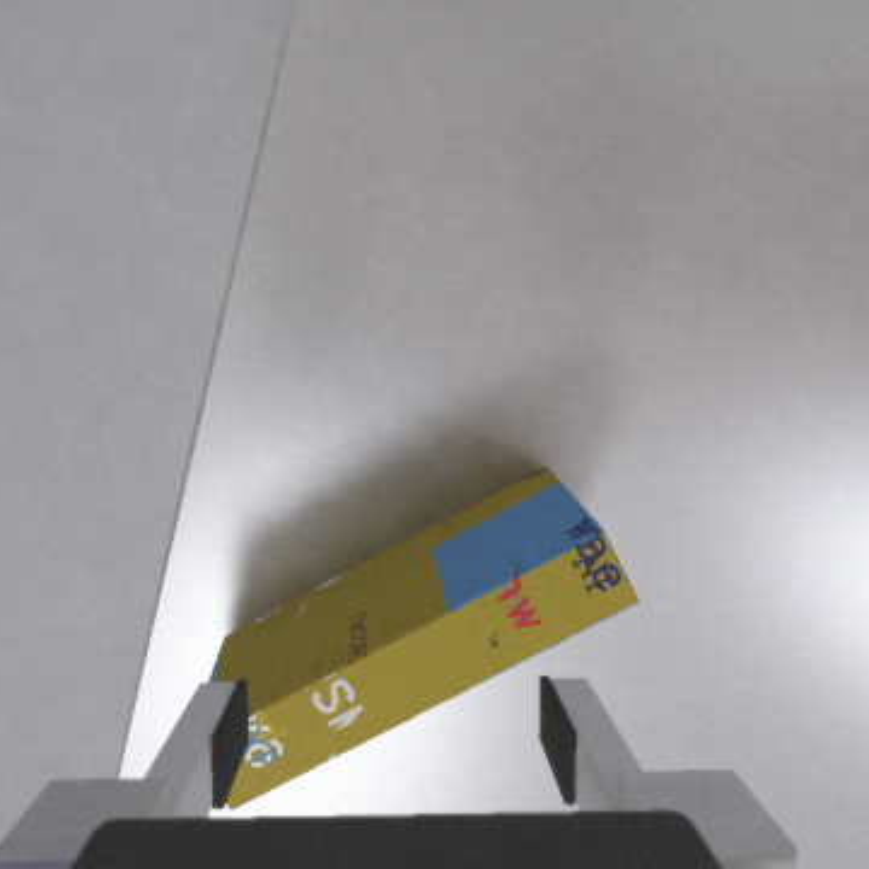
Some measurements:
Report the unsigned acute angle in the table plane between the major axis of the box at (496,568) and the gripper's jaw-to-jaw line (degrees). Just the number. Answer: 28
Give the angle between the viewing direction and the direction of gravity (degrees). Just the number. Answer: 15
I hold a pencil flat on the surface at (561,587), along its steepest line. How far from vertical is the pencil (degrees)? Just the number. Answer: 90
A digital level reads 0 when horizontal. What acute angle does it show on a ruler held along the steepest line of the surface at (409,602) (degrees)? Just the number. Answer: 90
